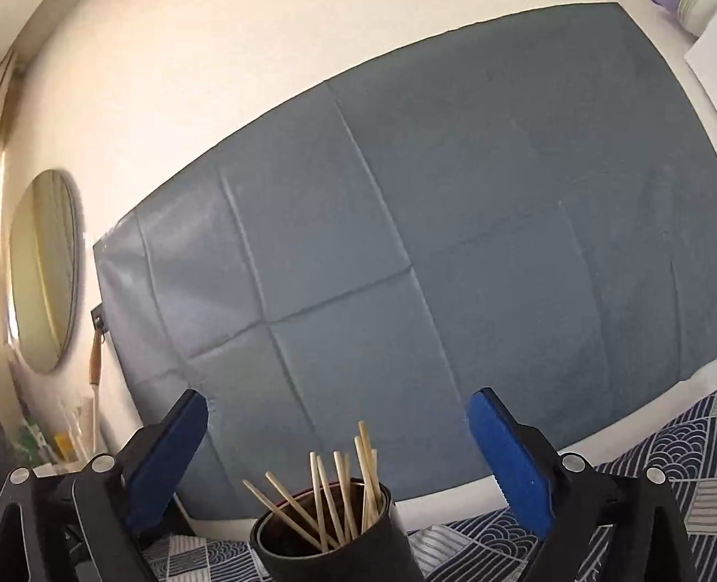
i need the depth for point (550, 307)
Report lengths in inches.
Roughly 14.6in.
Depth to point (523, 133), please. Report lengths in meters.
Around 0.374m.
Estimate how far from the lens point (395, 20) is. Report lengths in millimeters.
406mm from the camera.
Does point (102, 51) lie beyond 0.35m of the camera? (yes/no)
Yes
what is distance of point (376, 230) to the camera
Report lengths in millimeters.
The camera is 422mm from point (376, 230).
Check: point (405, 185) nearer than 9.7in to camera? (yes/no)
No
